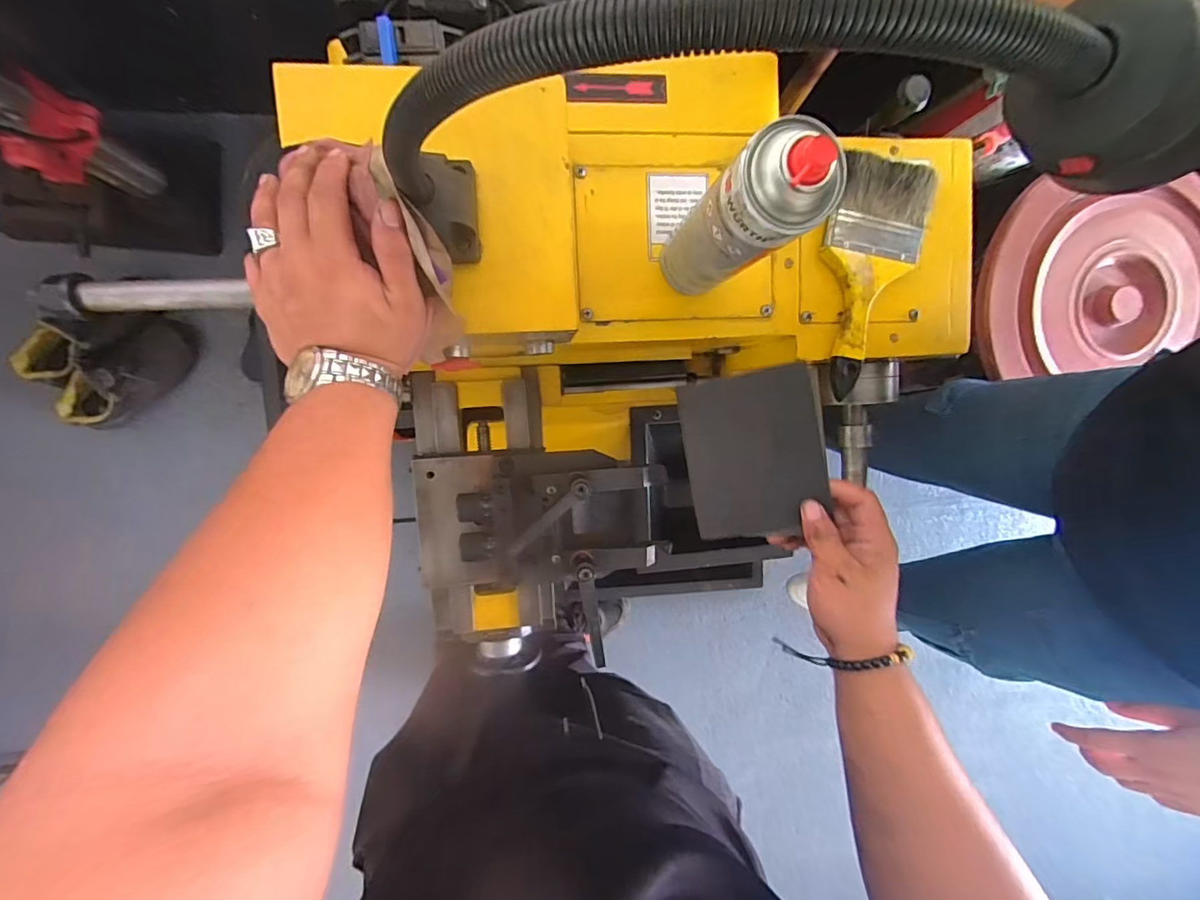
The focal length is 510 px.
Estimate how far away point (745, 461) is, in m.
0.419
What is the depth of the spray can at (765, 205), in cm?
36.4
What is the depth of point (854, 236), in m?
0.480
